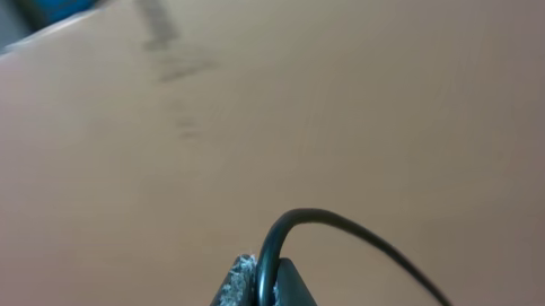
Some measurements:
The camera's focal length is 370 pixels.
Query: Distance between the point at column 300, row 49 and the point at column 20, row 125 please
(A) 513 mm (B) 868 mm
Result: (A) 513 mm
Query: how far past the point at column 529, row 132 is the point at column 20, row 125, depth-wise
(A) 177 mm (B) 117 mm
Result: (B) 117 mm
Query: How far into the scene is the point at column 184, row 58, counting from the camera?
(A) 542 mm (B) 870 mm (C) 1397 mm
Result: (A) 542 mm
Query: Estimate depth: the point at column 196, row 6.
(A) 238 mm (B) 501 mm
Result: (B) 501 mm
